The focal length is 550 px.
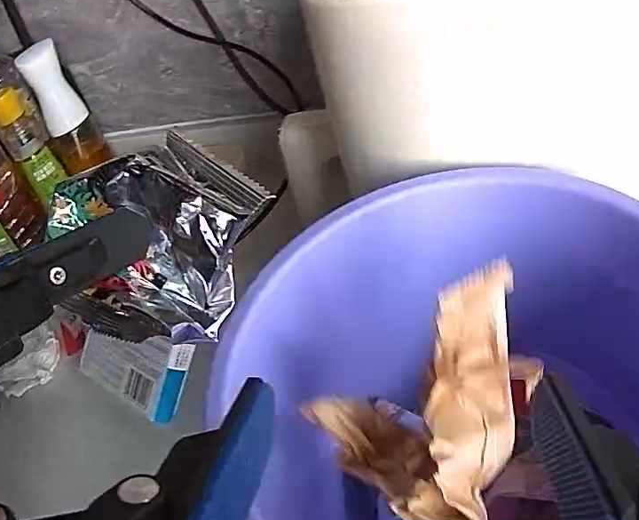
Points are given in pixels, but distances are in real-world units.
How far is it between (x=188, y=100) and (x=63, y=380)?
31.5cm

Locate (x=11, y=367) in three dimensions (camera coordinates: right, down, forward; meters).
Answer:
(-0.291, 0.100, 0.446)

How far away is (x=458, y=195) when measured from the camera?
0.757 feet

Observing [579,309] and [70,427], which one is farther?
[70,427]

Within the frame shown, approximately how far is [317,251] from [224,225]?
0.226 ft

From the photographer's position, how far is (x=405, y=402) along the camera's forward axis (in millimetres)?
307

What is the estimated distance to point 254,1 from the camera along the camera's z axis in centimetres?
45.9

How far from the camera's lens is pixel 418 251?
24.8 cm

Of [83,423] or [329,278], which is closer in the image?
[329,278]

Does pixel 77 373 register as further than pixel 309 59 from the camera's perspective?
No

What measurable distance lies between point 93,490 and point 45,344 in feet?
0.509

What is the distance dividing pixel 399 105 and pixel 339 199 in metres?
0.182

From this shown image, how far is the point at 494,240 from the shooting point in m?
0.241

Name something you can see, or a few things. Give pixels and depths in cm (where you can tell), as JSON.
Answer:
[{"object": "foil wrapper", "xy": [178, 236], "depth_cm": 16.8}, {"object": "brown paper wrapper", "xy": [463, 422]}]

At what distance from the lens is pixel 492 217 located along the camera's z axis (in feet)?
0.767

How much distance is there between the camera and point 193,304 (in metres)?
0.168

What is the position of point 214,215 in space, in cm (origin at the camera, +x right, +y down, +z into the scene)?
(-3.3, -1.3, 16.7)

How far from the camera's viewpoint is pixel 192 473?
0.086 metres
